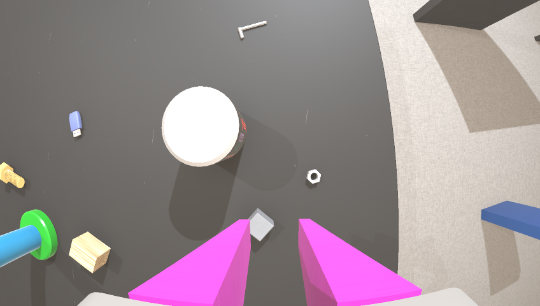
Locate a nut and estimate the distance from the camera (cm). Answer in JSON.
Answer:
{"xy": [316, 178], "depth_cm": 34.2}

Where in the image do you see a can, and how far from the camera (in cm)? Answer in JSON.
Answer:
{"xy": [202, 127], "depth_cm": 23.3}

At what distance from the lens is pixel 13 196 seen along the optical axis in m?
0.34

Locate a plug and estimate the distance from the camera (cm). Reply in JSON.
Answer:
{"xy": [75, 123], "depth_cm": 32.7}

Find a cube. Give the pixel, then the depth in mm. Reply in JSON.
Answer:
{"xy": [260, 224], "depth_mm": 321}

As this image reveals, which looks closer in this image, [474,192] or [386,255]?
[386,255]

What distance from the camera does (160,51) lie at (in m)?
0.34

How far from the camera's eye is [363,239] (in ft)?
1.16

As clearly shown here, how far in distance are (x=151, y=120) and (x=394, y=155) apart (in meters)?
0.34

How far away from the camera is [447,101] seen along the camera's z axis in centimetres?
130.7

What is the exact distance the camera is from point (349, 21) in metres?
0.34

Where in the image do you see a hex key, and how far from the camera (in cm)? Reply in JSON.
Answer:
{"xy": [249, 27], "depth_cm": 33.6}

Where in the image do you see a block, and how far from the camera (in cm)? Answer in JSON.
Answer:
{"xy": [89, 252], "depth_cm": 30.3}

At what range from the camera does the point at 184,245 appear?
346mm

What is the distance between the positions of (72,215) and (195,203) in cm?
22.0

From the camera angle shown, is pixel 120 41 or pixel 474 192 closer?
pixel 120 41

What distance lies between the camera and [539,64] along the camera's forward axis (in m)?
1.32

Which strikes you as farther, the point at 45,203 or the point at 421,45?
the point at 421,45

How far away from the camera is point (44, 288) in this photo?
0.34 meters

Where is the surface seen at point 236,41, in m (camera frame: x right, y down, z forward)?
(-0.045, -0.152, 0.340)

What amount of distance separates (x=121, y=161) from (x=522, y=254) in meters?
2.61

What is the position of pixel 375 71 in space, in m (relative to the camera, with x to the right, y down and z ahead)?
(0.149, -0.114, 0.346)

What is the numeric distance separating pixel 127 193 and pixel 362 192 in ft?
1.09
